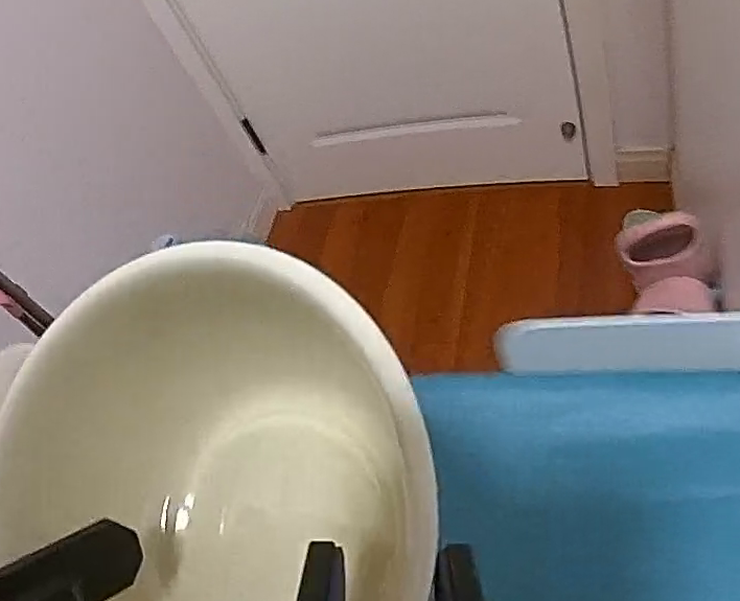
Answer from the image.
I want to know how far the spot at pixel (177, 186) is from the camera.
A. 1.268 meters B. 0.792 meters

A.

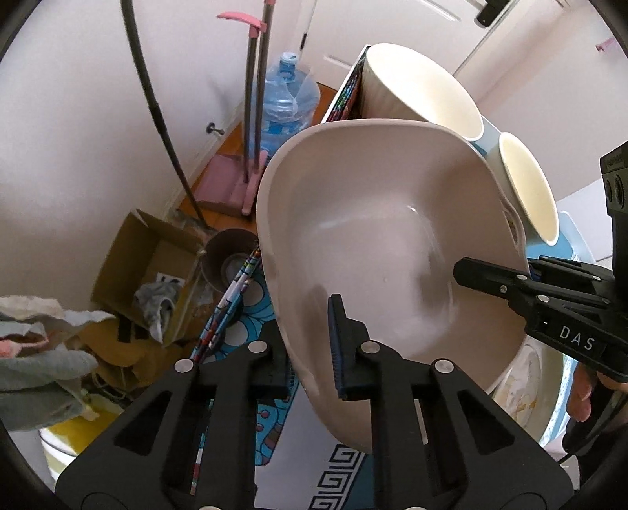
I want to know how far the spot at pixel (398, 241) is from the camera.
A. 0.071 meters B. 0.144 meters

B.

